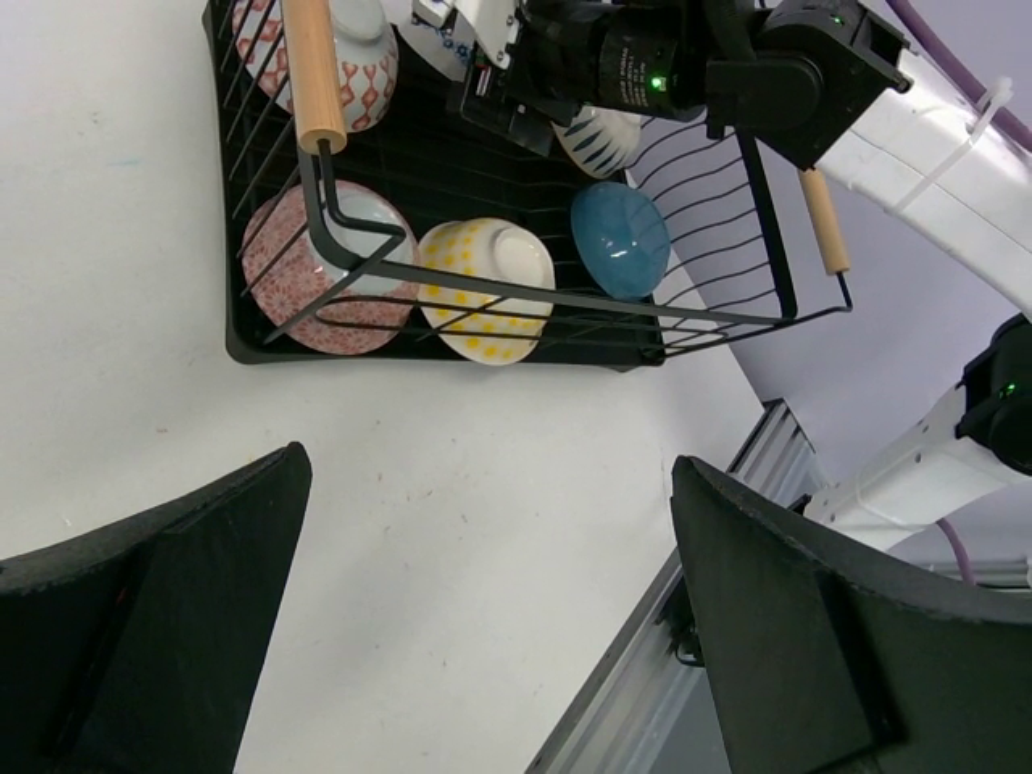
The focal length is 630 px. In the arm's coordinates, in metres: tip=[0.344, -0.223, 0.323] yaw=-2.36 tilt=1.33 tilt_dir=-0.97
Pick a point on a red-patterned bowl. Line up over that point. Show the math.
Red-patterned bowl: at (302, 274)
Spot straight below the gripper: (201, 572)
Gap right in the picture ≈ 0.003 m
Gap up in the picture ≈ 0.158 m
Picture right, in the arm's axes = (cos(yaw), sin(yaw)) = (cos(-2.36), sin(-2.36)) = (-0.710, -0.704)
Picture up, in the arm's axes = (-sin(yaw), cos(yaw)) = (0.704, -0.710)
Move = gap right * picture right + gap up * picture up = 0.003 * (-0.710, -0.704) + 0.158 * (0.704, -0.710) = (0.109, -0.114) m
Goal = tip + move = (0.344, -0.223) + (0.109, -0.114) = (0.453, -0.337) m
Length of the move = sqrt(0.109^2 + (-0.114)^2) = 0.158 m
Lined up before the move (within 0.02 m)? 0.158 >= 0.02, so no
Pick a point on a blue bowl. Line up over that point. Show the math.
Blue bowl: at (621, 234)
Spot straight below the gripper: (201, 572)
Gap right in the picture ≈ 0.265 m
Gap up in the picture ≈ 0.302 m
Picture right, in the arm's axes = (cos(yaw), sin(yaw)) = (cos(-2.36), sin(-2.36)) = (-0.710, -0.704)
Picture up, in the arm's axes = (-sin(yaw), cos(yaw)) = (0.704, -0.710)
Move = gap right * picture right + gap up * picture up = 0.265 * (-0.710, -0.704) + 0.302 * (0.704, -0.710) = (0.024, -0.401) m
Goal = tip + move = (0.344, -0.223) + (0.024, -0.401) = (0.368, -0.624) m
Length of the move = sqrt(0.024^2 + (-0.401)^2) = 0.402 m
Lined up before the move (within 0.02 m)? 0.402 >= 0.02, so no
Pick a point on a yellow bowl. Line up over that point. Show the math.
Yellow bowl: at (489, 249)
Spot straight below the gripper: (201, 572)
Gap right in the picture ≈ 0.124 m
Gap up in the picture ≈ 0.221 m
Picture right, in the arm's axes = (cos(yaw), sin(yaw)) = (cos(-2.36), sin(-2.36)) = (-0.710, -0.704)
Picture up, in the arm's axes = (-sin(yaw), cos(yaw)) = (0.704, -0.710)
Move = gap right * picture right + gap up * picture up = 0.124 * (-0.710, -0.704) + 0.221 * (0.704, -0.710) = (0.068, -0.244) m
Goal = tip + move = (0.344, -0.223) + (0.068, -0.244) = (0.412, -0.467) m
Length of the move = sqrt(0.068^2 + (-0.244)^2) = 0.253 m
Lined up before the move (within 0.02 m)? 0.253 >= 0.02, so no
